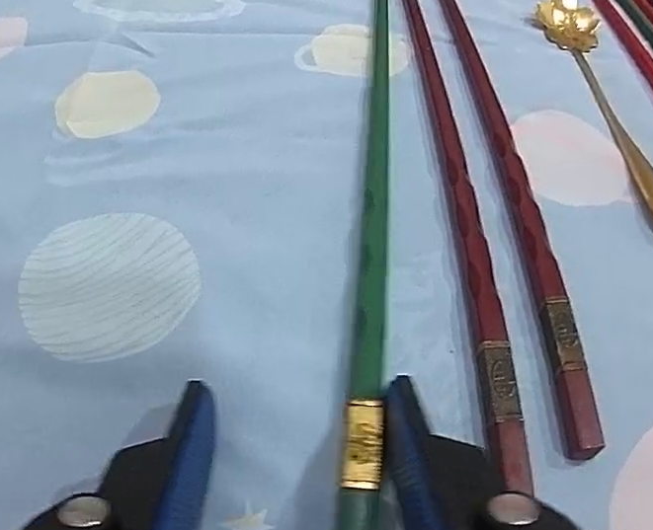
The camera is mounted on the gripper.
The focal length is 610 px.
Give me the depth of the green chopstick near (367, 279). Report lengths in centimeters. A rough figure will do. Write numbers in words.
Answer:
Fifteen centimetres.
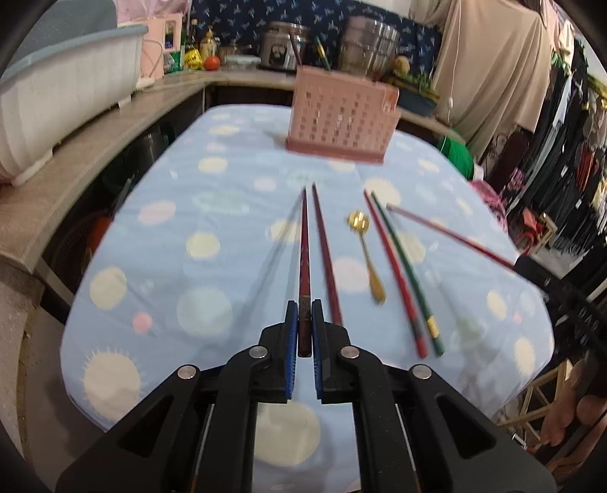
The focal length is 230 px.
Give me the depth of the surface at (223, 215). Report lengths in centimeters. A rough figure will do. Write numbers in words.
Answer:
Twenty-five centimetres.
